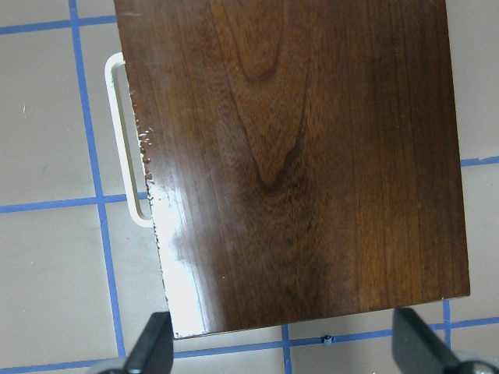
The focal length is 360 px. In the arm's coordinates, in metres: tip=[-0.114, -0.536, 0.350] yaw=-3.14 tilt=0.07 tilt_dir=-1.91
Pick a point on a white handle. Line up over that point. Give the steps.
White handle: pixel (125, 140)
Going straight down, the gripper lands at: (263, 248)
Gap right in the picture ≈ -0.132 m
Gap up in the picture ≈ 0.099 m
Picture right, in the arm's axes = (cos(yaw), sin(yaw)) = (cos(-3.14), sin(-3.14)) = (-1.000, -0.002)
Picture up, in the arm's axes = (-sin(yaw), cos(yaw)) = (0.002, -1.000)
Move = gap right × picture right + gap up × picture up = -0.132 × (-1.000, -0.002) + 0.099 × (0.002, -1.000) = (0.132, -0.099) m
New position = tip + move = (-0.114, -0.536) + (0.132, -0.099) = (0.018, -0.635) m
Distance to move = √(0.132² + (-0.099)²) = 0.165 m
Lined up before the move (within 0.02 m)? 0.165 ≥ 0.02, so no
